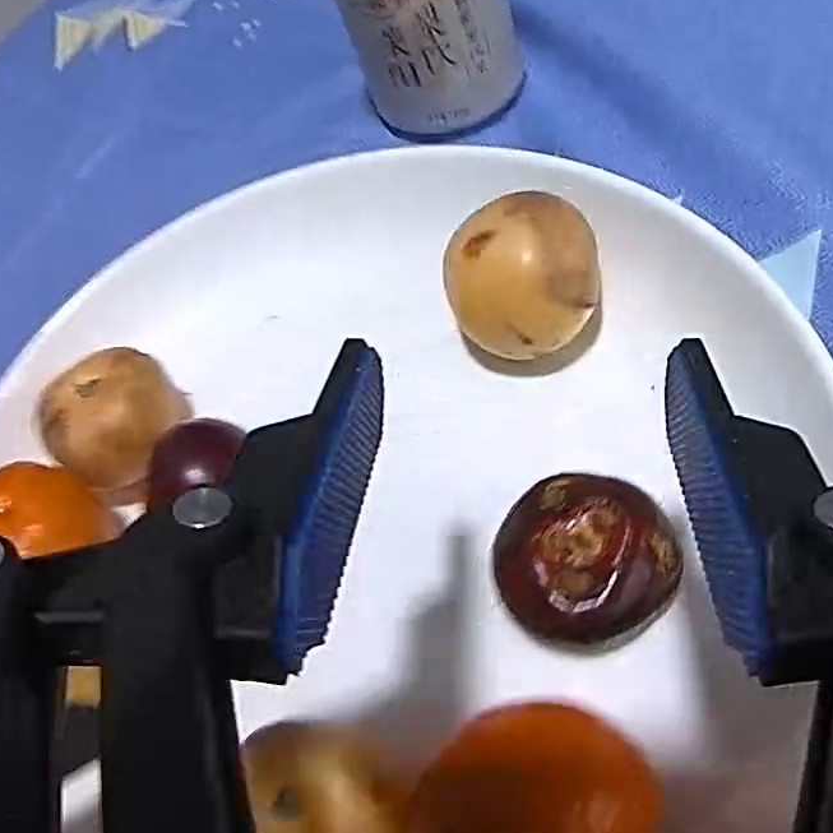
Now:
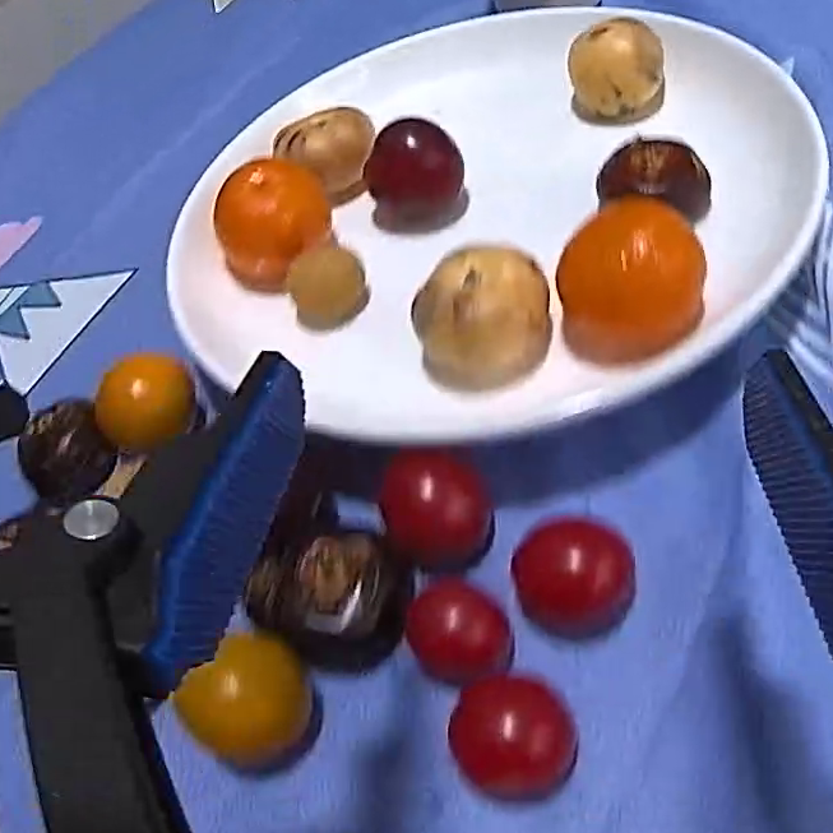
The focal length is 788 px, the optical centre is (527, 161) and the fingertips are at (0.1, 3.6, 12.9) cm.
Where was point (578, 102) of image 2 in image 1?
[466, 337]
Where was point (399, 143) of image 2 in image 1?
[179, 473]
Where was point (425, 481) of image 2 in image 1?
out of view
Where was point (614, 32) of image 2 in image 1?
[506, 237]
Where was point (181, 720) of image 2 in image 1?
out of view
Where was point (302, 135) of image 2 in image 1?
[63, 417]
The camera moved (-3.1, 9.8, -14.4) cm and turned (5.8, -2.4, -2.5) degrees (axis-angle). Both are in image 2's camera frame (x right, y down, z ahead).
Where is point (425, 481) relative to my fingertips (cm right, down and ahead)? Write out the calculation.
Match in image 1: out of view, so can't triangulate
Estimated depth ≈ 19.8 cm
Right of the camera ≈ -2.8 cm
Down from the camera ≈ 8.6 cm
Offset = (right, down, depth) - fingertips = (-2.8, 8.6, 19.8) - (0.1, 3.6, 12.9) = (-2.9, 5.0, 6.9) cm
Between the fingers? no
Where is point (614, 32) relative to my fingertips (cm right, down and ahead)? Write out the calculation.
Match in image 1: (506, 237)
Lens distortion: small
Without the rotation = (506, 237) rotated by (-5.8, 2.4, 2.5) degrees = (534, 318)
Disparity in y = 318 - 32 = 286 px
Pixels from centre = 318 - 161 = 157 px
Depth = (focal length · move down - pixels from centre · move ahead) / disparity = (788 · 9.8 - 157 · (-14.4)) / 286 = (7722.4 - (-2260.8)) / 286 = 9983.2 / 286 = 34.9 cm
Right of the camera = (x - centre x) · depth / focal length = (614 - 527) · 34.9 / 788 = 3.9 cm
Down from the camera = (y - centre y) · depth / focal length = (32 - 161) · 34.9 / 788 = -5.7 cm
Offset = (right, down, depth) - fingertips = (3.9, -5.7, 34.9) - (0.1, 3.6, 12.9) = (3.8, -9.3, 22.0) cm
Between the fingers? no
